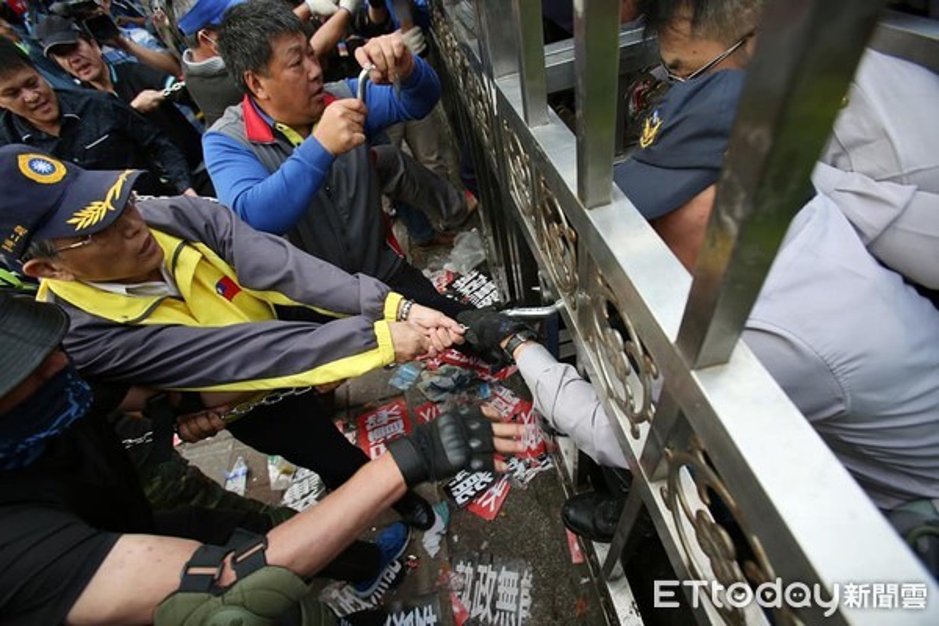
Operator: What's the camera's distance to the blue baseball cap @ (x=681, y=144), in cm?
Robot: Maybe 66.9 cm.
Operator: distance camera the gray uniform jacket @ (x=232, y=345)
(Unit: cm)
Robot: 107.0 cm.
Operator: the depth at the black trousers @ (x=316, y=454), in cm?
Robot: 136.2 cm.
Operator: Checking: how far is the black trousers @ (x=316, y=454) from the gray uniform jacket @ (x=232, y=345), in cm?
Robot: Somewhere around 41.5 cm.
